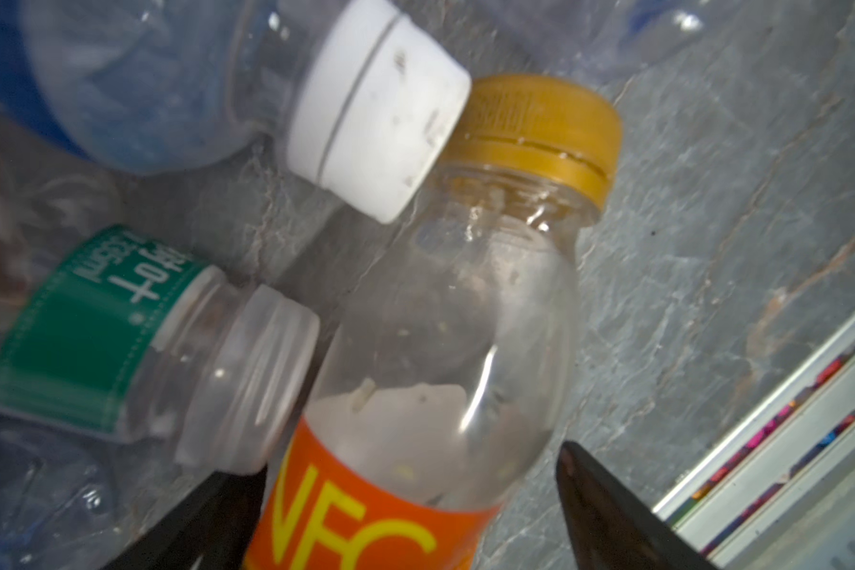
[request] Suppose the green-labelled bottle at pixel x=88, y=336 got nudged directly toward the white-capped bottle at pixel x=375, y=108. Would it move to the right or left in the image?
[reply] right
[request] Is the green-labelled bottle at pixel x=88, y=336 lost if only the left half of the frame is kept?
[reply] no
